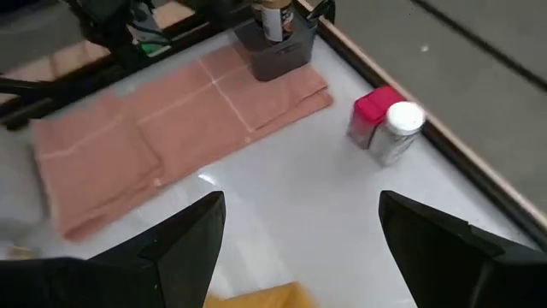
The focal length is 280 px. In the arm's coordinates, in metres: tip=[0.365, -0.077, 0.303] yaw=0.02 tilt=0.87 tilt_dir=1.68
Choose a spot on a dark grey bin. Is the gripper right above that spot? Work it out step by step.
Dark grey bin: pixel (278, 46)
Spot straight below the gripper: (311, 279)
Error right in the image ≈ -0.037 m
Error up in the image ≈ 0.370 m
Image right, in the arm's axes = (cos(yaw), sin(yaw)) = (cos(0.02), sin(0.02)) = (1.000, 0.020)
Image up, in the arm's axes = (-sin(yaw), cos(yaw)) = (-0.020, 1.000)
Move = error right × image right + error up × image up = -0.037 × (1.000, 0.020) + 0.370 × (-0.020, 1.000) = (-0.044, 0.369) m
New position = tip + move = (0.365, -0.077) + (-0.044, 0.369) = (0.321, 0.292) m
Distance to move = √((-0.044)² + 0.369²) = 0.372 m
Lined up (within 0.02 m)? 0.372 ≥ 0.02, so no
